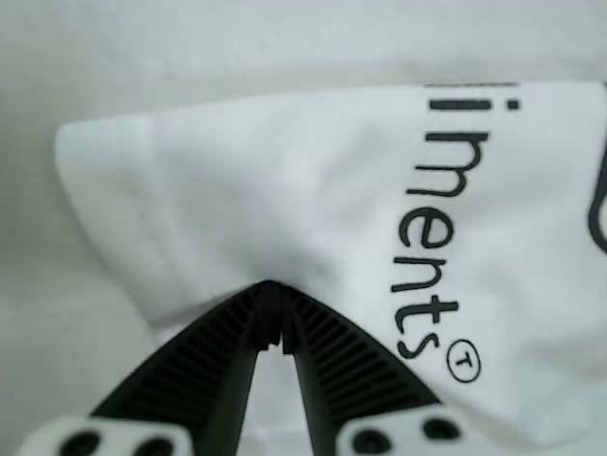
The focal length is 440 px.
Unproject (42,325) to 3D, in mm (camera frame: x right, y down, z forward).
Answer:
(-77, 29, 130)

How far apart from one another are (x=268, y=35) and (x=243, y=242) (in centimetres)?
5.2

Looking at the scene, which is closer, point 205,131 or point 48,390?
point 205,131

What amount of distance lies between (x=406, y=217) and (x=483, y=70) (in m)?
0.043

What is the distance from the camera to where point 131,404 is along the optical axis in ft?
0.271

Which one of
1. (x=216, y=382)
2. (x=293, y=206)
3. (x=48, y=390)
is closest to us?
(x=216, y=382)

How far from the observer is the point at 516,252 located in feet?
0.421

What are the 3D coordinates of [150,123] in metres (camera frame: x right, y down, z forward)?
(-0.037, -0.025, 0.106)

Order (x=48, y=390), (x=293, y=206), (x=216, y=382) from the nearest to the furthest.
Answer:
(x=216, y=382), (x=293, y=206), (x=48, y=390)

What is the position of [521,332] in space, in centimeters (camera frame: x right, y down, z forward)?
(6.8, 3.3, 13.9)

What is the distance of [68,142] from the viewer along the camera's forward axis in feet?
0.348

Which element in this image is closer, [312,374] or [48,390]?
[312,374]

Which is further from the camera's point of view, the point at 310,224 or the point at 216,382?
the point at 310,224

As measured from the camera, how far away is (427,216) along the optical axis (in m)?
0.122

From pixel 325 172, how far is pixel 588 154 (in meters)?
0.069

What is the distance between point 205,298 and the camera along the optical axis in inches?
4.96

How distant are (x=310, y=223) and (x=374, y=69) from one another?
4.3cm

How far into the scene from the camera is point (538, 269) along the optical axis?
13.0 cm

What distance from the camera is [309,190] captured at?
11.1 cm

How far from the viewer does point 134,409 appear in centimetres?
8.1

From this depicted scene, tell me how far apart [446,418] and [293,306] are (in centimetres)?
4.9

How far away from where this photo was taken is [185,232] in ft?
0.386

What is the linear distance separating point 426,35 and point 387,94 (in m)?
0.017
